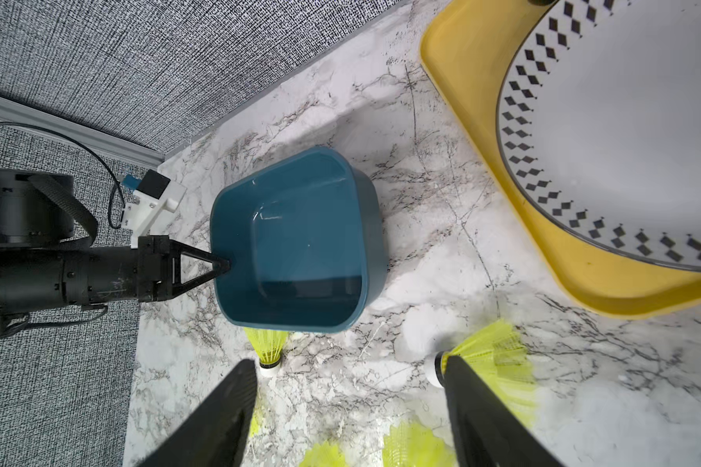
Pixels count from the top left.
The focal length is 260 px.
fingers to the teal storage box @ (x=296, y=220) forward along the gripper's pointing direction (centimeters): 25.7
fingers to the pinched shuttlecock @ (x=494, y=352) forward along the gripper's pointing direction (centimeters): 9.3
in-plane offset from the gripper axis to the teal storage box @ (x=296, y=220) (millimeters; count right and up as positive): [-72, -62]
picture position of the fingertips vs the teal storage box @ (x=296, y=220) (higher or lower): lower
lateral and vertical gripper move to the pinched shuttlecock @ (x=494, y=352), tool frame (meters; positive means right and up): [0.123, -0.099]
